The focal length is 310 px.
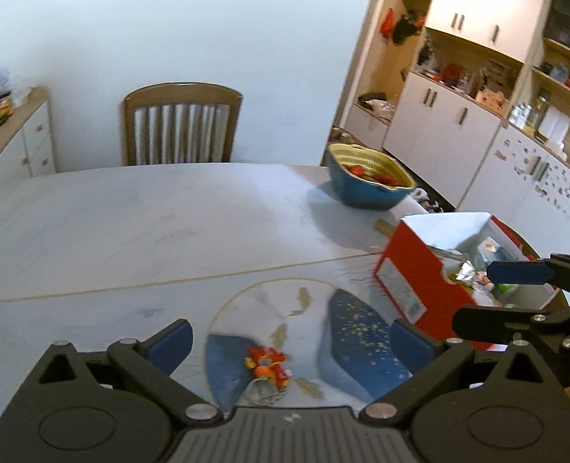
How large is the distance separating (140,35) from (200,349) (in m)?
1.099

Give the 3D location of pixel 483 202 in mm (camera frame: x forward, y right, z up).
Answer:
(1861, 1423, 228)

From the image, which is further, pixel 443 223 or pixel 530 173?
pixel 530 173

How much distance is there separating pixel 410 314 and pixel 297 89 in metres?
1.165

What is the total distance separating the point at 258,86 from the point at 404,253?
1.065 m

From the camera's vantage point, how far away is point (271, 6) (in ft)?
3.187

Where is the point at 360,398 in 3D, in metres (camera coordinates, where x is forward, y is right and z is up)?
(0.296, 0.083, -0.185)

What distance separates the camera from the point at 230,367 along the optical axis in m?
0.299

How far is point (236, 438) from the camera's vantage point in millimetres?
49

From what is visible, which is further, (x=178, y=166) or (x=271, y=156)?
(x=271, y=156)

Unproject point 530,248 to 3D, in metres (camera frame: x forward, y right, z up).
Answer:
(0.627, 0.658, -0.035)

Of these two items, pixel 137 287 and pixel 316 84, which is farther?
pixel 316 84

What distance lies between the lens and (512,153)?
62.70 inches

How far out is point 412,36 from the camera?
2444mm

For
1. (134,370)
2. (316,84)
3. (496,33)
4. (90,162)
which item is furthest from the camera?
(496,33)

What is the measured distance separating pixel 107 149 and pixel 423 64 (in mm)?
2566

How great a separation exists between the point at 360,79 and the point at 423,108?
939mm

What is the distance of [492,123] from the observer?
1693 mm

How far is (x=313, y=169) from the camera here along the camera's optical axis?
69.8 cm

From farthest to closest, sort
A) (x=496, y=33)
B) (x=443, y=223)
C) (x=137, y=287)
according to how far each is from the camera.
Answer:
1. (x=496, y=33)
2. (x=443, y=223)
3. (x=137, y=287)

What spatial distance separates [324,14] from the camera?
1.062 metres

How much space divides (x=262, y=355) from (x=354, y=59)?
3.223 m

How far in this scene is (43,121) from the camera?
80.1cm
